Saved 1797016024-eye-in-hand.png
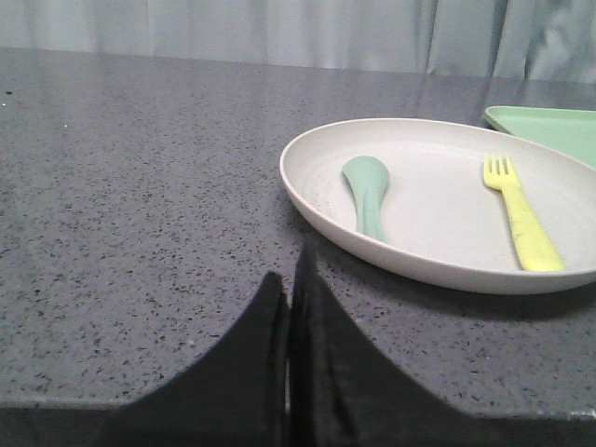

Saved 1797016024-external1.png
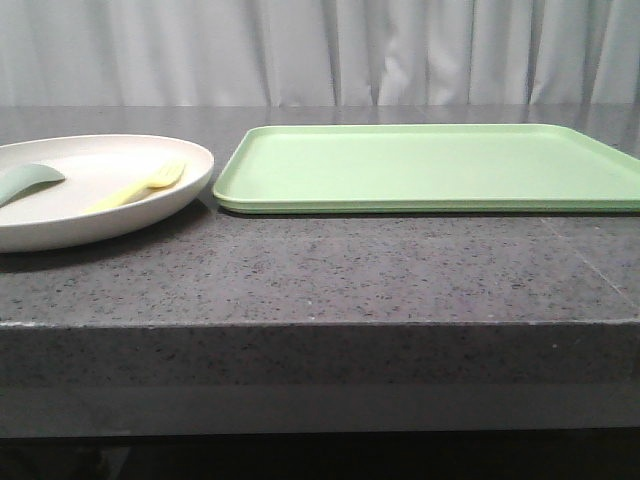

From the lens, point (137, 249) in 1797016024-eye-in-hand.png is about 10.1 inches away.
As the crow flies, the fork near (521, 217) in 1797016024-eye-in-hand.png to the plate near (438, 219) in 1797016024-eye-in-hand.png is 2.0 inches.
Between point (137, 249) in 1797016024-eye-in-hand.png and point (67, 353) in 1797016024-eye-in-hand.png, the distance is 3.0 inches.
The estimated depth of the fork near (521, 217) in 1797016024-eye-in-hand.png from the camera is 11.6 inches.
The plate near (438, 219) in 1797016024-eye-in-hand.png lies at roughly 12.1 inches from the camera.
